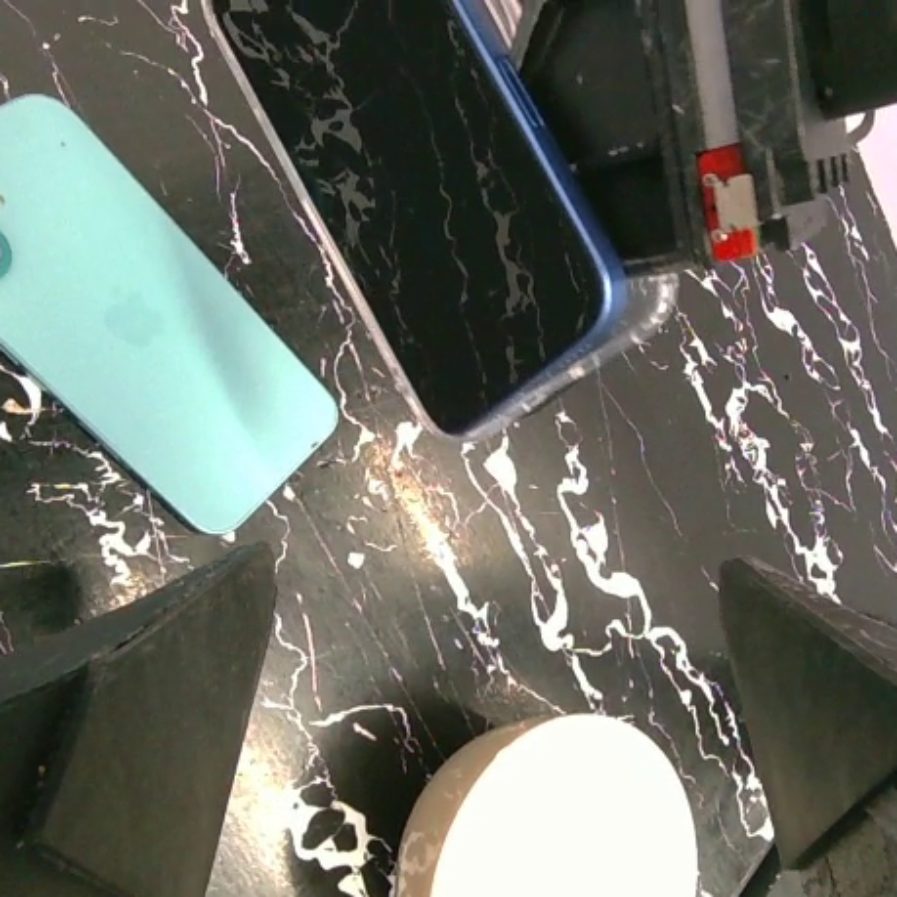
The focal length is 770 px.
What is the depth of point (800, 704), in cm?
11.1
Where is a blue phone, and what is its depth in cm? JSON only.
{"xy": [397, 116], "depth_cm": 16.9}
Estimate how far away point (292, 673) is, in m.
0.275
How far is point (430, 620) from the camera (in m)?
0.310
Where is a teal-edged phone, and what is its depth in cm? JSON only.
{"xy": [14, 210], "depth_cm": 23.6}
